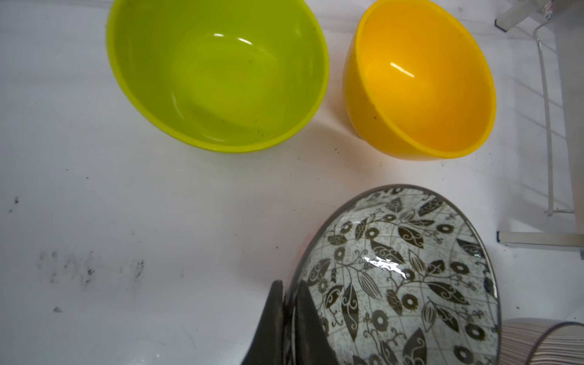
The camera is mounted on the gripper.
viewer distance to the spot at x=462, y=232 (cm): 12
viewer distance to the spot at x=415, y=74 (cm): 17
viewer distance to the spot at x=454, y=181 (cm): 20
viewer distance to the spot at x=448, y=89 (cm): 16
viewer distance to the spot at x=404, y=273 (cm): 14
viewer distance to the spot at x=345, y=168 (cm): 17
